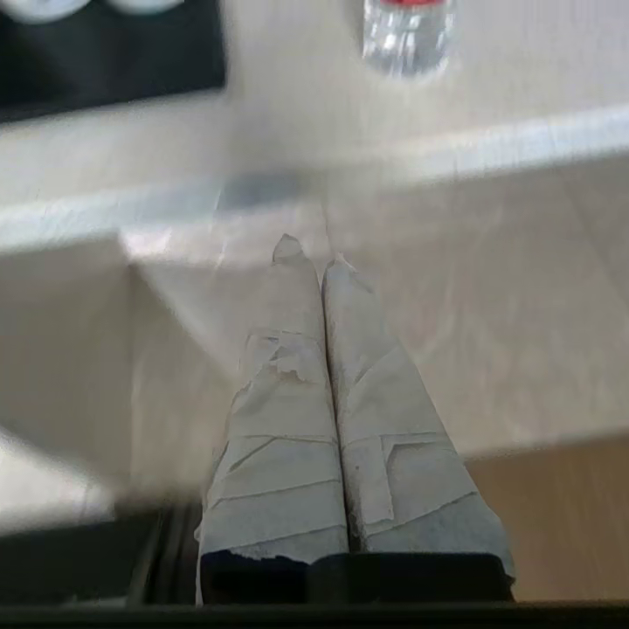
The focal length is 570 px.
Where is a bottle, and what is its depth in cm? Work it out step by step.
Pixel: (407, 40)
Edges: (362, 38), (450, 38)
Span in the image = 450 - 362 = 88 px
Physical span ≈ 6.2 cm
Depth = focal length · physical span / span in the image = 570 · 6.2 / 88 = 40.2 cm
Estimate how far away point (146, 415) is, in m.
1.259
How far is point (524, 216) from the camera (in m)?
1.273
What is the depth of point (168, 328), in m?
1.334
